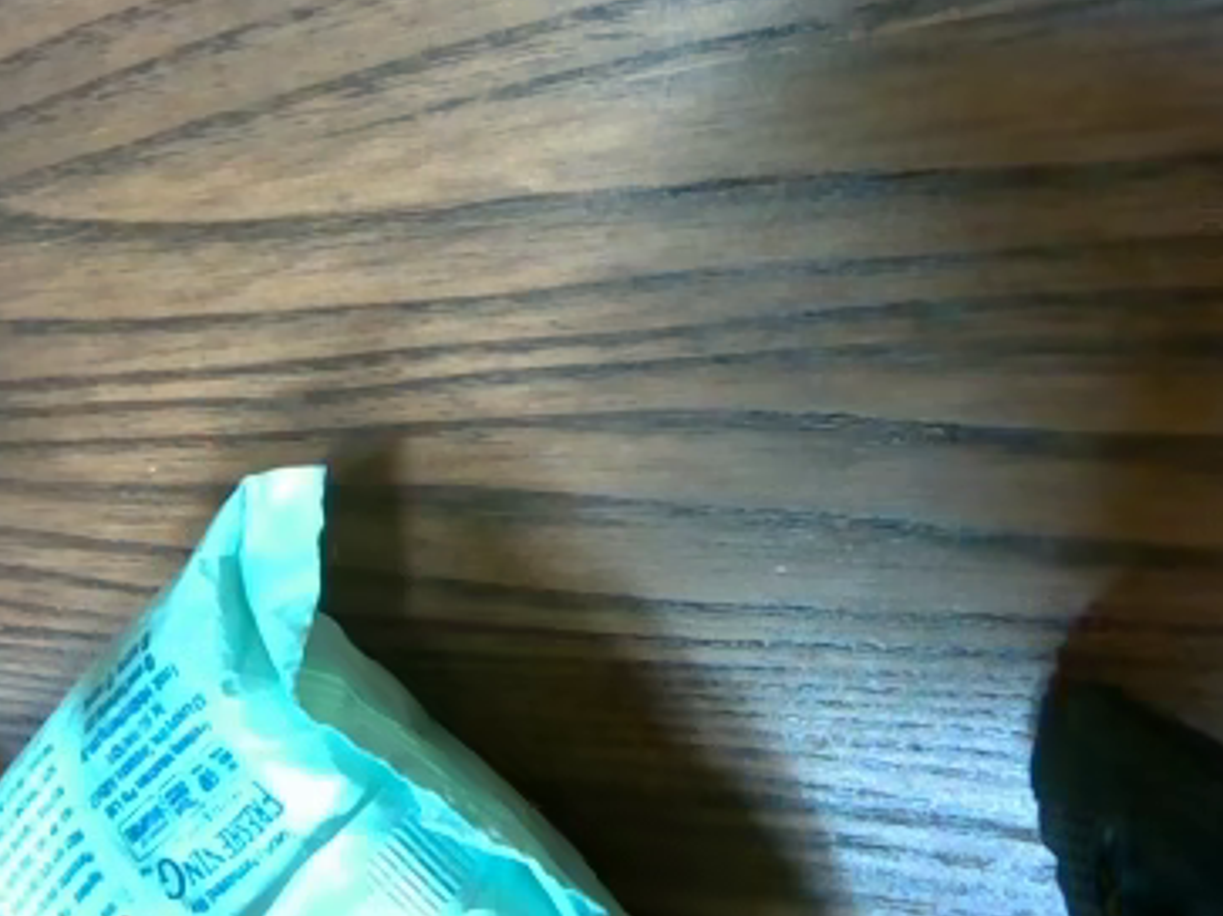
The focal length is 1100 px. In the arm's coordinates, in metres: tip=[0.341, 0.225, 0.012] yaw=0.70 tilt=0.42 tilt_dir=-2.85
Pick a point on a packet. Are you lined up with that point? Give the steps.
Packet: at (240, 796)
Spot straight below the gripper: (599, 614)
Error right in the image ≈ -0.026 m
Error up in the image ≈ -0.011 m
Image right, in the arm's axes = (cos(yaw), sin(yaw)) = (cos(0.70), sin(0.70)) = (0.765, 0.644)
Image up, in the arm's axes = (-sin(yaw), cos(yaw)) = (-0.644, 0.765)
Move = error right × image right + error up × image up = -0.026 × (0.765, 0.644) + (-0.011) × (-0.644, 0.765) = (-0.013, -0.025) m
Target = tip + move = (0.341, 0.225) + (-0.013, -0.025) = (0.328, 0.200) m
Length of the move = √((-0.013)² + (-0.025)²) = 0.028 m
Lined up (within 0.02 m)? 0.028 ≥ 0.02, so no
